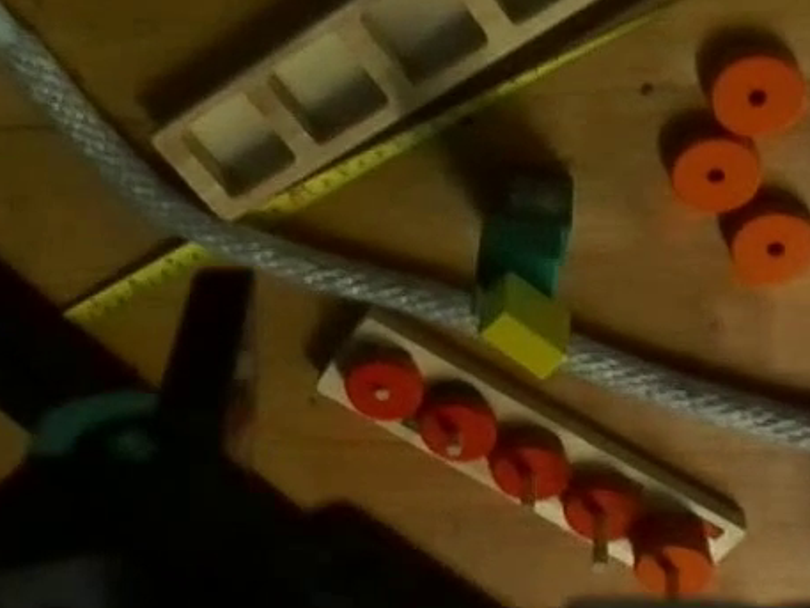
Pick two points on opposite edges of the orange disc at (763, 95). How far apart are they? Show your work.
True size: about 3.6 cm
Endpoints: (711, 95), (805, 95)
Apparent size = 805 - 711 = 94 px
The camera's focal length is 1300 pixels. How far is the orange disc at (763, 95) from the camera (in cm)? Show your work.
Depth = focal length * true size / apparent size = 1300 * 3.6 / 94 = 49.8 cm
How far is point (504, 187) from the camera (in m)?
0.571
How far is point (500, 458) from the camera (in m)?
0.614
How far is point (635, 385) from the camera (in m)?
0.587
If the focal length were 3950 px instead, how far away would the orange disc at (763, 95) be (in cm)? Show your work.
Depth = focal length * true size / apparent size = 3950 * 3.6 / 94 = 151.3 cm
